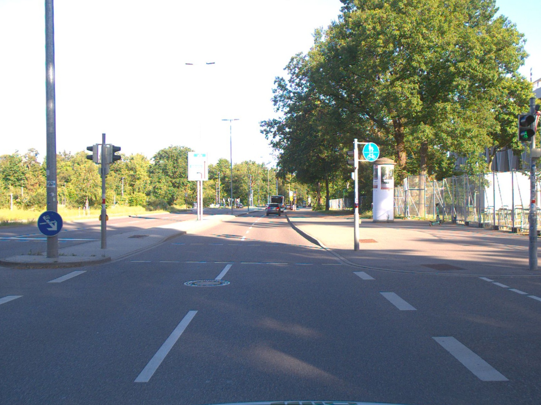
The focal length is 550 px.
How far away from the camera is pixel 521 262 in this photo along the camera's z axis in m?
12.7

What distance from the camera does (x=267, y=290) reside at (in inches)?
369

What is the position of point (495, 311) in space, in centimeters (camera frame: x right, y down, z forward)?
(311, 143, 747)

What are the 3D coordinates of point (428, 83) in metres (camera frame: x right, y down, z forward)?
(12.07, -8.66, 41.43)

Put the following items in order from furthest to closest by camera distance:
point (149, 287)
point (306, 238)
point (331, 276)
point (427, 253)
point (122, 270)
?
1. point (306, 238)
2. point (427, 253)
3. point (122, 270)
4. point (331, 276)
5. point (149, 287)

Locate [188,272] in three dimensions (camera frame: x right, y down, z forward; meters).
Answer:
(-1.79, 1.45, 11.94)

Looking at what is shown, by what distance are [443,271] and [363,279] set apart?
2.13 meters

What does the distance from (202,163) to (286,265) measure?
2981 cm

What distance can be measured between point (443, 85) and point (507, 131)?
17.5m

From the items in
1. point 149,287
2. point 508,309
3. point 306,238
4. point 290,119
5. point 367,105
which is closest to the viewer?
point 508,309

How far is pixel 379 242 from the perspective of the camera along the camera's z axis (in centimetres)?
2031

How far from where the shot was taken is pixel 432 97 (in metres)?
43.5

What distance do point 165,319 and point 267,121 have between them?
6766 cm

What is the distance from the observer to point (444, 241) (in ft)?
63.5

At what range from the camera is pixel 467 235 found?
73.9 feet

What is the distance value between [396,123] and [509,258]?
4165 centimetres

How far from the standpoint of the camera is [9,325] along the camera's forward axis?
22.6ft

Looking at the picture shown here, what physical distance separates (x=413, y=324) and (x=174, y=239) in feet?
57.1

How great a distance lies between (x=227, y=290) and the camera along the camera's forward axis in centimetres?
947

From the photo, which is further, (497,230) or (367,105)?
(367,105)

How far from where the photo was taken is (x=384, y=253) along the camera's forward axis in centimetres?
1609

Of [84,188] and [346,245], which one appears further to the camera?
[84,188]

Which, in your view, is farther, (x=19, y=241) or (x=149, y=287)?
(x=19, y=241)
